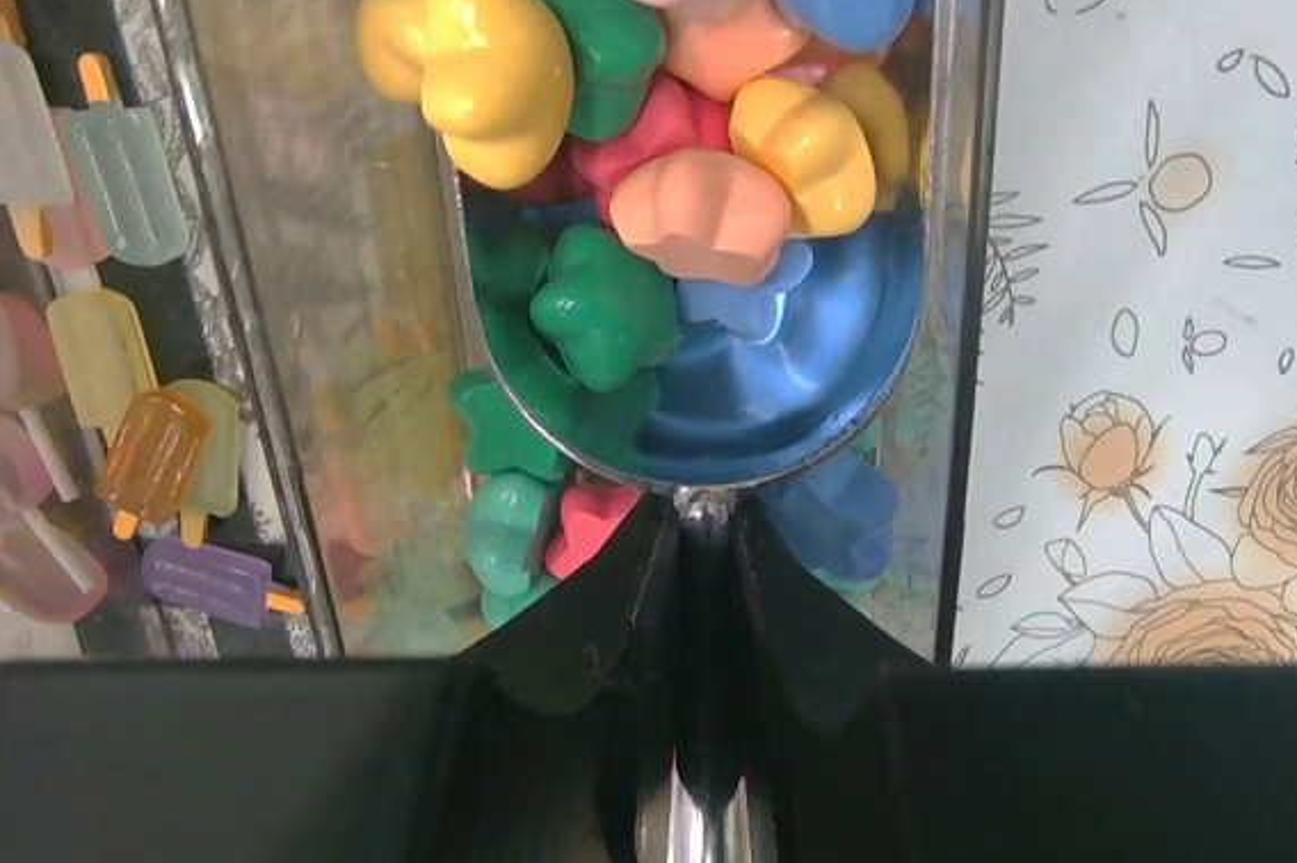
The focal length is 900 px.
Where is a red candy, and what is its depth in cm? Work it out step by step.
Pixel: (679, 117)
Edge pixels: (583, 176), (714, 100)
Size in pixels = √((714 - 583)² + (176 - 100)²) = 151 px
Real size ≈ 2.0 cm
Distance from the camera = focal length × real size / size in pixels = 900 × 2.0 / 151 = 11.9 cm
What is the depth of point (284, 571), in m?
0.19
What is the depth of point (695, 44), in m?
0.11
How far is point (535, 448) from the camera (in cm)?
15.0
